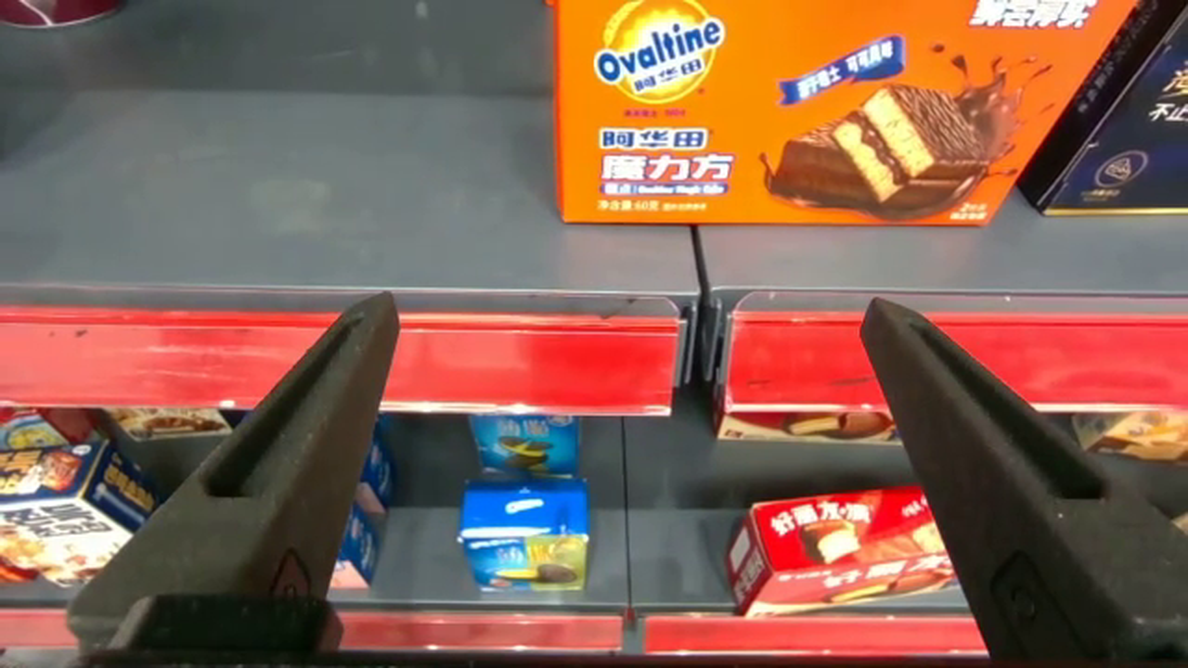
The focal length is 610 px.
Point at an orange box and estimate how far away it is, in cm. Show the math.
Pixel: (799, 112)
Edge pixels: (555, 113), (1060, 113)
Span in the image = 1060 - 555 = 505 px
Actual span ~ 17.9 cm
Depth = focal length * actual span / span in the image = 610 * 17.9 / 505 = 21.6 cm
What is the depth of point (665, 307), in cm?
22.7
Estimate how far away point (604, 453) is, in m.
0.644
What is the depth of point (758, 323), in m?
0.226
